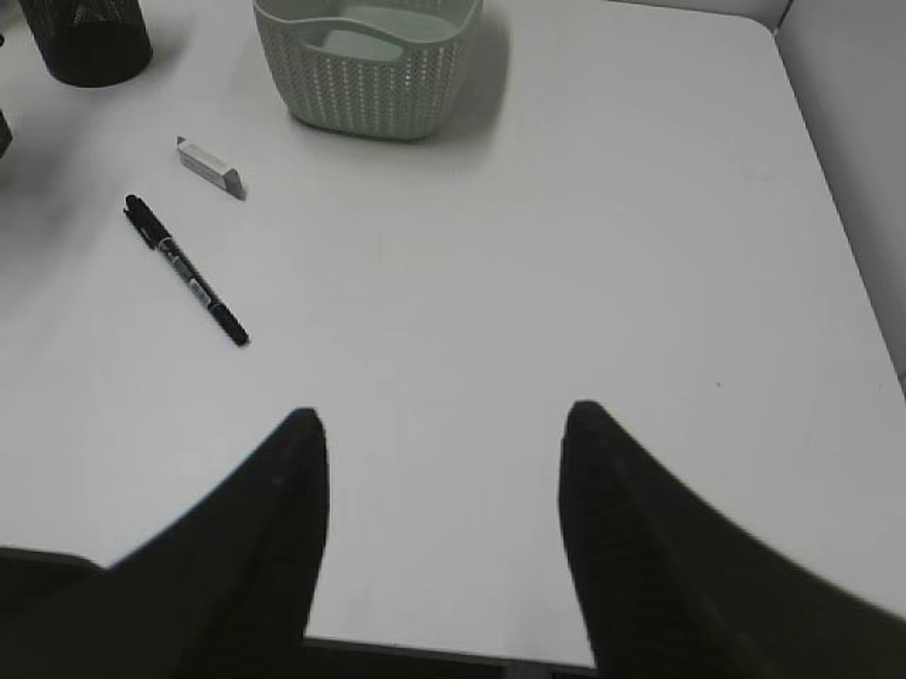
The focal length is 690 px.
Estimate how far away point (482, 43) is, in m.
0.590
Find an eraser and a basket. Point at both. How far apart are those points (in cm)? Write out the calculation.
Eraser: pixel (210, 166), depth ~ 46.0 cm
Basket: pixel (370, 64), depth ~ 44.8 cm
Difference in the image plane ~ 12.4 cm
Depth difference = 46.0 - 44.8 = 1.2 cm
Straight-line distance = sqrt(difference in the image plane**2 + depth difference**2) = sqrt(12.4**2 + 1.2**2) = 12.5 cm
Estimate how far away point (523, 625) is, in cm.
31.7
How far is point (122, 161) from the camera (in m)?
0.475
